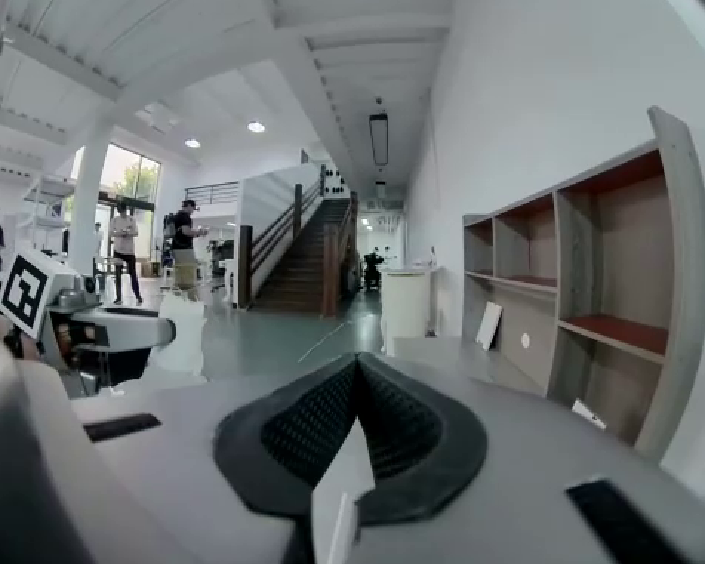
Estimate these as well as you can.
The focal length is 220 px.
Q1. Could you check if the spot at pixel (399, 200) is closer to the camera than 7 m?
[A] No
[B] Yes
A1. B

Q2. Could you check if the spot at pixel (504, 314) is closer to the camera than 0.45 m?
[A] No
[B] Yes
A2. A

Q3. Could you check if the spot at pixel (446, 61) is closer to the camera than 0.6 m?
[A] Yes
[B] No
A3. B

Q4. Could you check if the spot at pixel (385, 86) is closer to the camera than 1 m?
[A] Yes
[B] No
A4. B

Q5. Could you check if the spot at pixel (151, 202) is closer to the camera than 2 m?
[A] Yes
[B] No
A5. B

